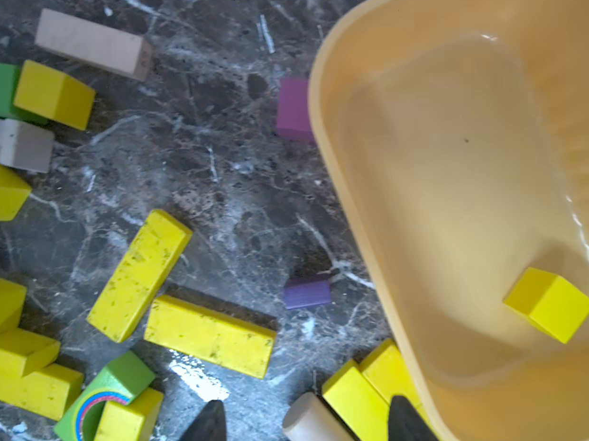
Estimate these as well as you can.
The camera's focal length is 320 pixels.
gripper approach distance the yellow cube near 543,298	9.6 cm.
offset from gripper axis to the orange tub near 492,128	Right by 12.7 cm; up by 5.0 cm.
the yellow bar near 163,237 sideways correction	Left by 10.2 cm.
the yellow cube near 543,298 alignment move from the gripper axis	Right by 14.4 cm; down by 3.2 cm.
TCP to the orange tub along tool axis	16.5 cm.
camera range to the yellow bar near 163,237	22.5 cm.
